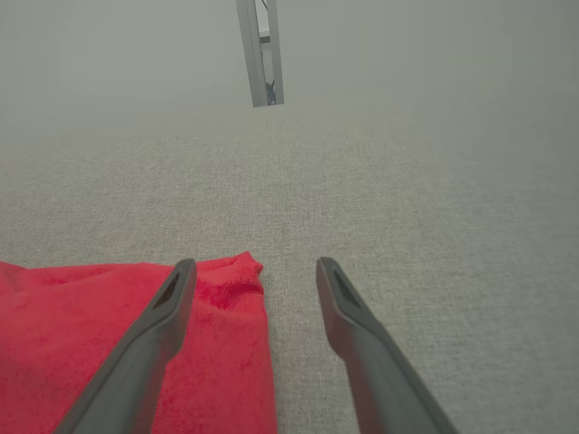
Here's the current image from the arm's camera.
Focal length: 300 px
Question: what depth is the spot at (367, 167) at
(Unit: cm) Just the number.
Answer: 23.6

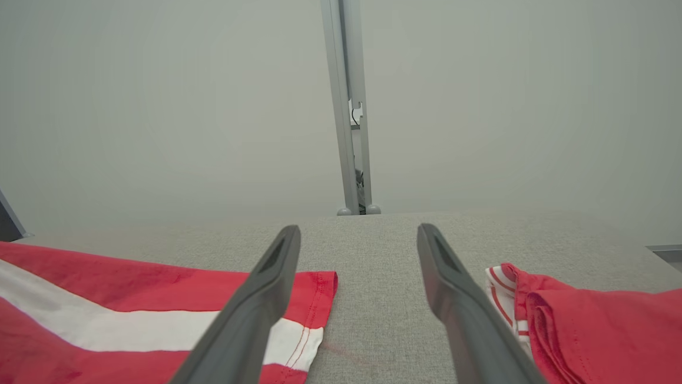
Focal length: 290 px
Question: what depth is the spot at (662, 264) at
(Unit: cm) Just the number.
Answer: 28.9

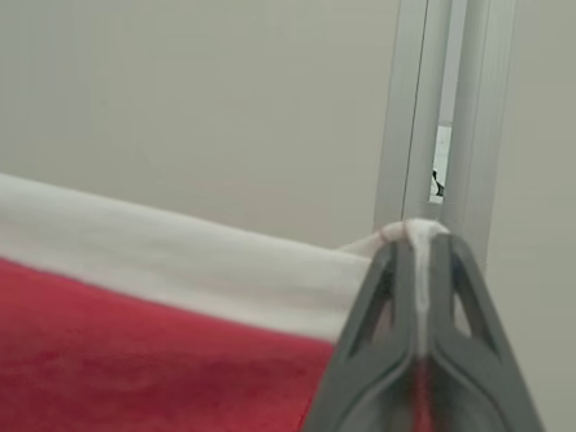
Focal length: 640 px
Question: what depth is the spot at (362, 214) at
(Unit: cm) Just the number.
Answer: 43.2

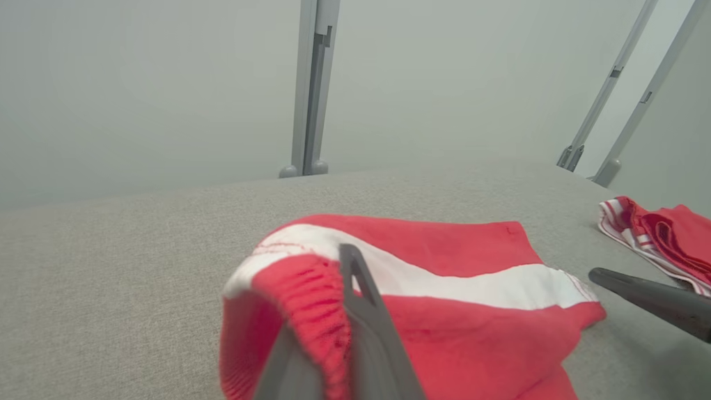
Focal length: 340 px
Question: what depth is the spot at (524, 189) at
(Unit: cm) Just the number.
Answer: 46.8

